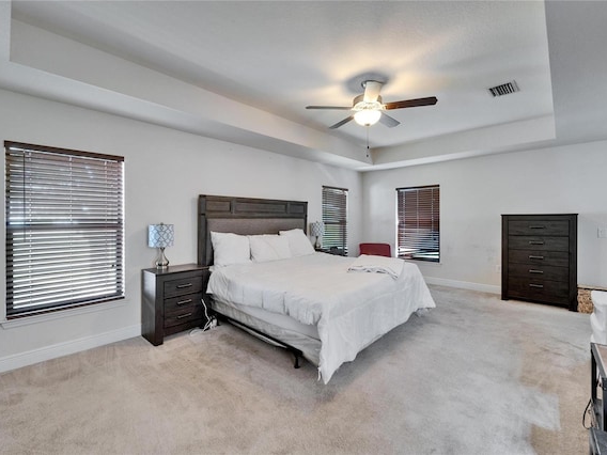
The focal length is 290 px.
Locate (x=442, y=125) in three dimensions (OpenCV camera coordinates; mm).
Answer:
(2176, -1594, 4563)

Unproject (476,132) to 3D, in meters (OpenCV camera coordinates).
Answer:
(2.84, -1.56, 4.80)

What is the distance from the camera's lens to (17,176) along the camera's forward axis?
2728 mm

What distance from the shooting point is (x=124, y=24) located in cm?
225

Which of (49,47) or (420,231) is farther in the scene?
(420,231)

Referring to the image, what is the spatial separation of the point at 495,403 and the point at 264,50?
11.1 ft

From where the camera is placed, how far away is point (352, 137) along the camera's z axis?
5293 mm

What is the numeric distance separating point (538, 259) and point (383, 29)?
424 centimetres

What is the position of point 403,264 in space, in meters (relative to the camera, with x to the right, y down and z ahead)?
(1.21, 0.45, 3.55)

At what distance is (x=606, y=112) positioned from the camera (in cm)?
326

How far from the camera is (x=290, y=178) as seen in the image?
5.40 metres

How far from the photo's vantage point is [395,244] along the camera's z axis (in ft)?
21.6

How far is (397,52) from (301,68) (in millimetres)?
902

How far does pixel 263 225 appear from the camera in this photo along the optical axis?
15.8 feet

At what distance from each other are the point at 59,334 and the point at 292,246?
3005 mm

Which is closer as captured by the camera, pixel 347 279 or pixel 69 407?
pixel 69 407

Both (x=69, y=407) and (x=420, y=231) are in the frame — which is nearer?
(x=69, y=407)

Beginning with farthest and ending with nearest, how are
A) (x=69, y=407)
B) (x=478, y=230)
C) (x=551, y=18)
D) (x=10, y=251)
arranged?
(x=478, y=230), (x=10, y=251), (x=69, y=407), (x=551, y=18)

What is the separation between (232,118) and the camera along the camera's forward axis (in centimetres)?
363

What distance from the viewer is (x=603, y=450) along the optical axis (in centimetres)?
112

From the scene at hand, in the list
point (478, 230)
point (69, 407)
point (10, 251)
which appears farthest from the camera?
point (478, 230)

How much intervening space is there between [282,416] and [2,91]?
367 centimetres

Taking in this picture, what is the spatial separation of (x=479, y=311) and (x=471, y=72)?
3.17 meters
